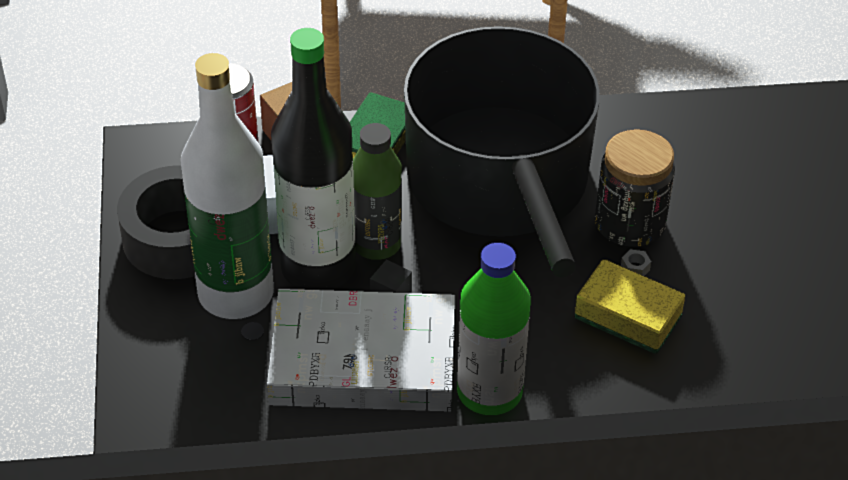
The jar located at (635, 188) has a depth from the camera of 173 cm.
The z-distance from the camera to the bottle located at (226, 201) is 160 cm.
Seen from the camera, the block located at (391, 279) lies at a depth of 172 cm.
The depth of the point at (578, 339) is 171 cm.
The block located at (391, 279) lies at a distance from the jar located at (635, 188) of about 26 cm.
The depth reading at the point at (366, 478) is 117 cm.
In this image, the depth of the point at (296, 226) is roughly 168 cm.
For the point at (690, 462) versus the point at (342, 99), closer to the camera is the point at (690, 462).
